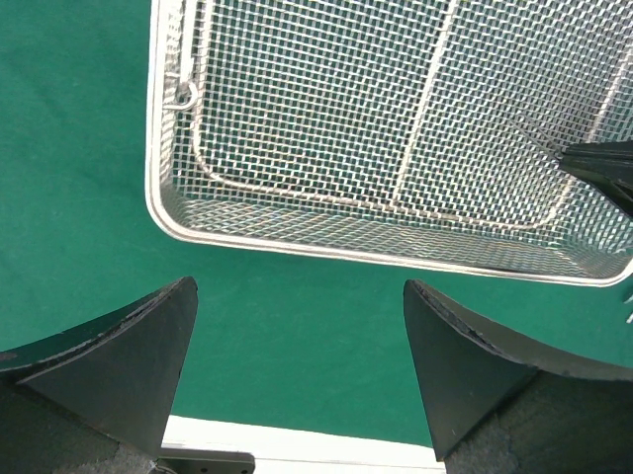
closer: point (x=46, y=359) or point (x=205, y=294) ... Point (x=46, y=359).
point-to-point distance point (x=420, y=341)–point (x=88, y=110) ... 23.4 centimetres.
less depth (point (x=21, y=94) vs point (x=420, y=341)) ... Point (x=420, y=341).
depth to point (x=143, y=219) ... 26.9 centimetres.
